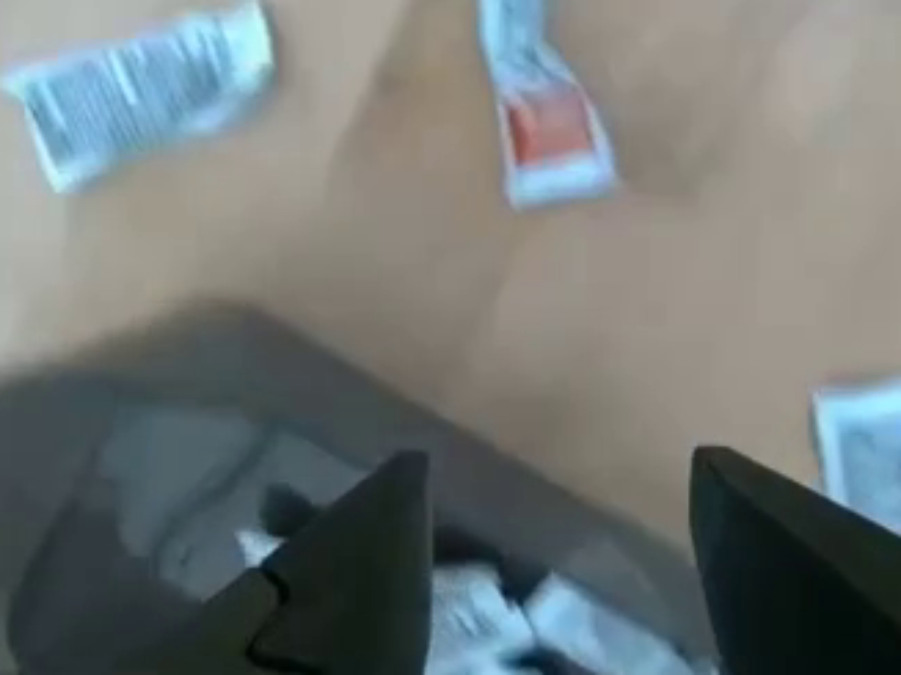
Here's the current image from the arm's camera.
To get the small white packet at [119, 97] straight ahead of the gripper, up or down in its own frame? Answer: up
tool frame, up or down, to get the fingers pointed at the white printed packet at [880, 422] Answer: down
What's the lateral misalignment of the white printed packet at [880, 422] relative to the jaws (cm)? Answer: right: 8.7 cm
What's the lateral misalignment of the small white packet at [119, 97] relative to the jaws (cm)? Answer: left: 8.7 cm
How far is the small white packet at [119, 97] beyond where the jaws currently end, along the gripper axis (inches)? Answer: roughly 4.0 in
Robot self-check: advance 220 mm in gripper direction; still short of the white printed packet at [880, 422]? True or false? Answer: false
